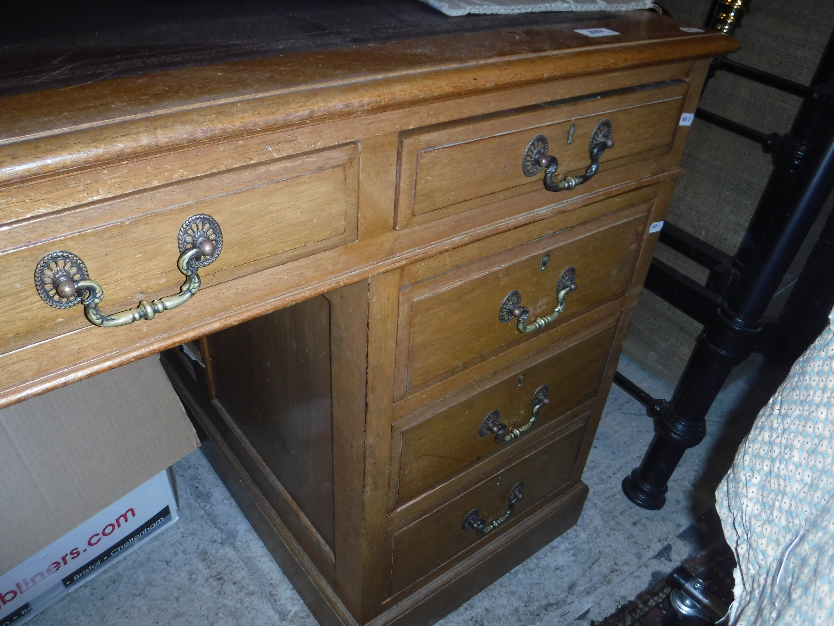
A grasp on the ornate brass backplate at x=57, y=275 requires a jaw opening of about 0.046 meters.
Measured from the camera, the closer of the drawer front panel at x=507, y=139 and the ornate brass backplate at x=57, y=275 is the ornate brass backplate.
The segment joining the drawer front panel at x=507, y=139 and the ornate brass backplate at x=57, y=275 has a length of 0.471 meters.
